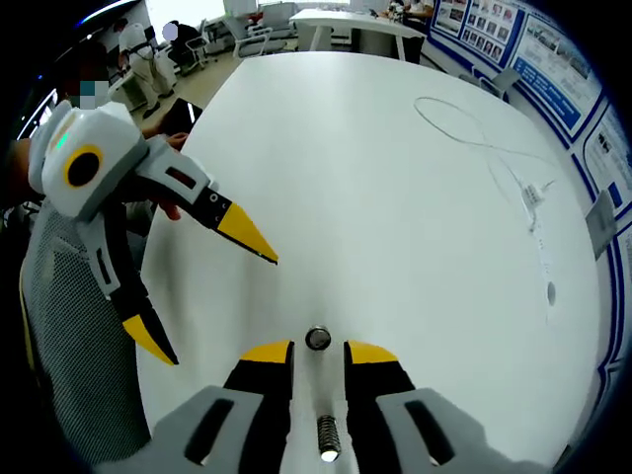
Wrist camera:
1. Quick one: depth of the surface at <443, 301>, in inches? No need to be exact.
7 in
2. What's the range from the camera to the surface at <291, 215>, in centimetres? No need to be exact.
21 cm
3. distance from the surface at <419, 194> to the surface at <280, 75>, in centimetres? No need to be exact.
38 cm
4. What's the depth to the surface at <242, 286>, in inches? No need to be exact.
7 in
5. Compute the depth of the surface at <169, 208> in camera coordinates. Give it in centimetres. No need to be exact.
16 cm
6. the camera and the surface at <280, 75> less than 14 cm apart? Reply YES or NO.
NO
